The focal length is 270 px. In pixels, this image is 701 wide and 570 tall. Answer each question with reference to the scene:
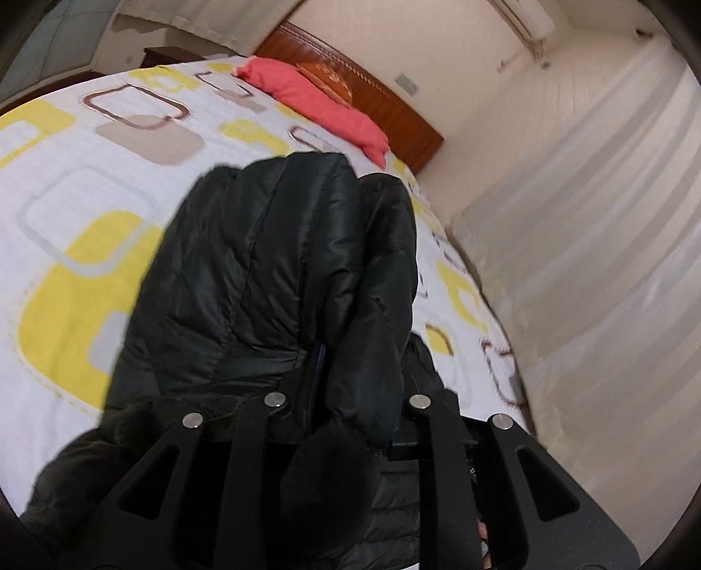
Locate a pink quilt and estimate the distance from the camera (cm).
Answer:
(324,105), 101.6 cm

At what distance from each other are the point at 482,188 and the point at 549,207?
41.9cm

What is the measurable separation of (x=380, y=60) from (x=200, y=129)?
1396 mm

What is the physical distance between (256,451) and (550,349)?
79.3 centimetres

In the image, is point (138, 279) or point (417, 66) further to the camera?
point (417, 66)

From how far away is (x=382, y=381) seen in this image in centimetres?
7.6

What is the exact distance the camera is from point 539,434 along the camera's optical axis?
47.3 centimetres

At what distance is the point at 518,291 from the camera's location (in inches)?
30.12

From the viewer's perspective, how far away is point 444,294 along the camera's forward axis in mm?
684

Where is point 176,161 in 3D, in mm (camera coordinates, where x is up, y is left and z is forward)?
(186, 265, 316)

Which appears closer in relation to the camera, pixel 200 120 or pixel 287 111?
pixel 200 120

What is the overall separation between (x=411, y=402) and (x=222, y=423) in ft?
0.186

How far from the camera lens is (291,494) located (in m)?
0.047

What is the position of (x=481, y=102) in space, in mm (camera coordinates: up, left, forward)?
(1231, -893, 1367)

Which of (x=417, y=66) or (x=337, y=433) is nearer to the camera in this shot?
(x=337, y=433)

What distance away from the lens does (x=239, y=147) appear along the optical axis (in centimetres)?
46.7

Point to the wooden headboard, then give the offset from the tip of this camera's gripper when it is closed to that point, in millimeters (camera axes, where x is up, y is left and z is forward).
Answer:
(386,101), offset (1149, -219, 1236)

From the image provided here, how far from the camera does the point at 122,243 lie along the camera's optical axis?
0.196m

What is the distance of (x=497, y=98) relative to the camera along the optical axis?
124.7cm

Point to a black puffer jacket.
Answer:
(281, 272)
